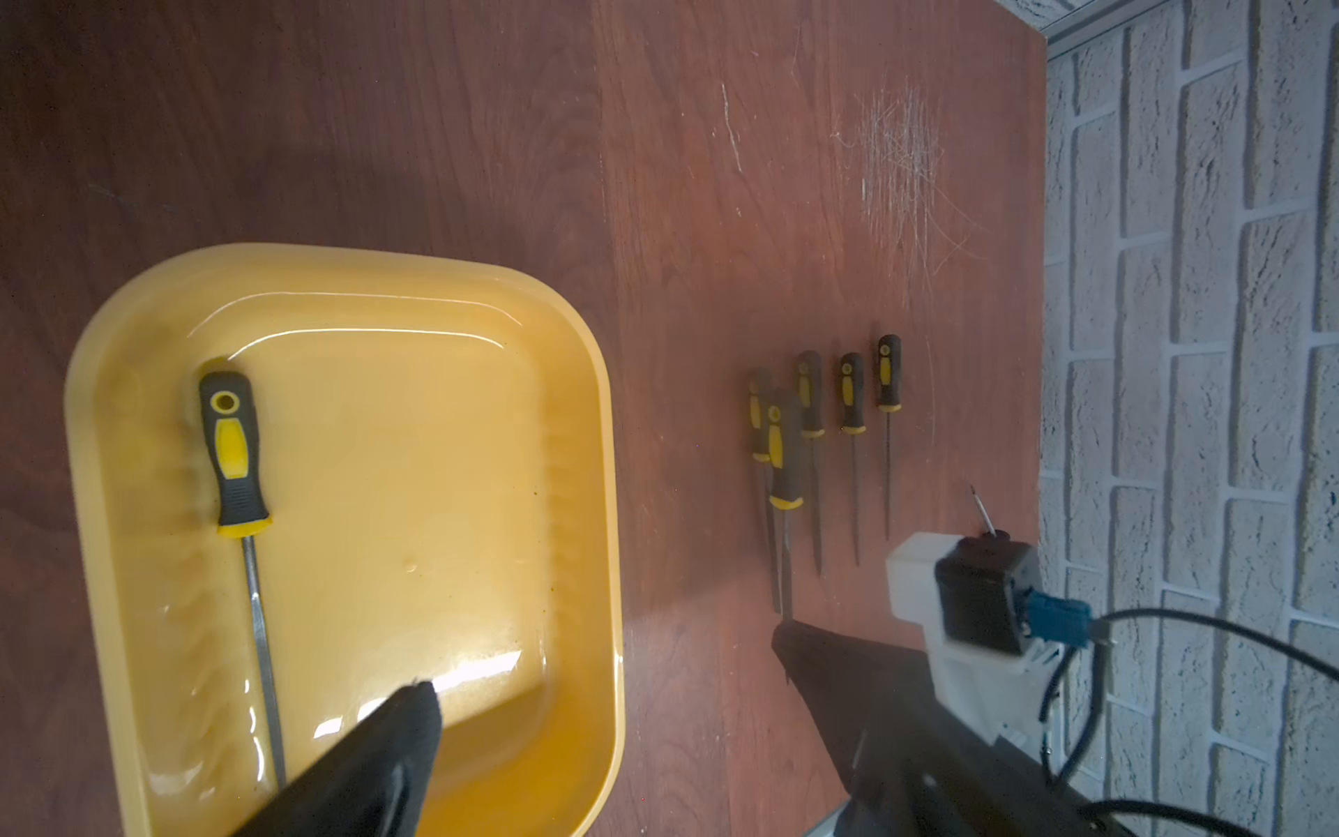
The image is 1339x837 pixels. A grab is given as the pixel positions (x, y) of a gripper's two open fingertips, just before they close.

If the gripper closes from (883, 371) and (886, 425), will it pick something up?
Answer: No

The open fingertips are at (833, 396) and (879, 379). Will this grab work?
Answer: No

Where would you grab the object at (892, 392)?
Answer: [[866, 330], [897, 416]]

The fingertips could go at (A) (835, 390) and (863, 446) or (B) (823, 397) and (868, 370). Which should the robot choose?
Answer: B

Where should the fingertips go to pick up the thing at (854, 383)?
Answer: [[822, 398], [869, 389]]

